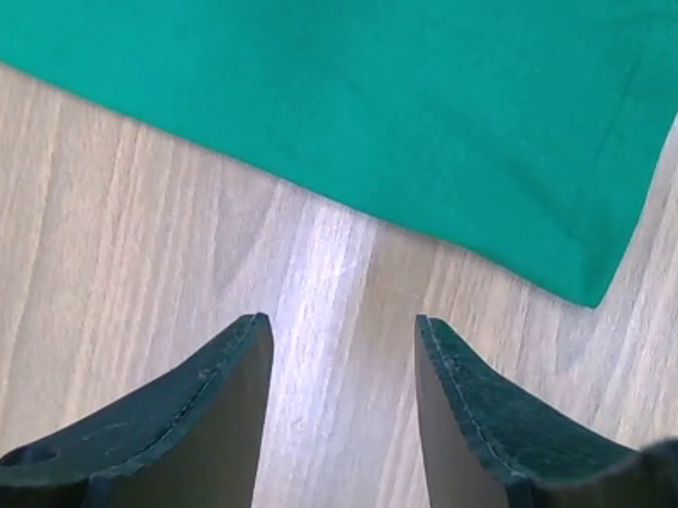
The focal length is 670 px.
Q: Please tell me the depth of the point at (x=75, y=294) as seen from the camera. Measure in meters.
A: The point at (x=75, y=294) sits about 0.275 meters away.
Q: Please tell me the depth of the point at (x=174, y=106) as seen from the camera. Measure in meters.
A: The point at (x=174, y=106) sits about 0.263 meters away.
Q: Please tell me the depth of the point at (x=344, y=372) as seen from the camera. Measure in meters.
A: The point at (x=344, y=372) sits about 0.260 meters away.
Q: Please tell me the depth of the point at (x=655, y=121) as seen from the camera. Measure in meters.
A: The point at (x=655, y=121) sits about 0.235 meters away.
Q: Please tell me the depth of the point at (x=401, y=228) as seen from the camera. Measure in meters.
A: The point at (x=401, y=228) sits about 0.253 meters away.
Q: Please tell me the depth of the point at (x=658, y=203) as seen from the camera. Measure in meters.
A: The point at (x=658, y=203) sits about 0.239 meters away.
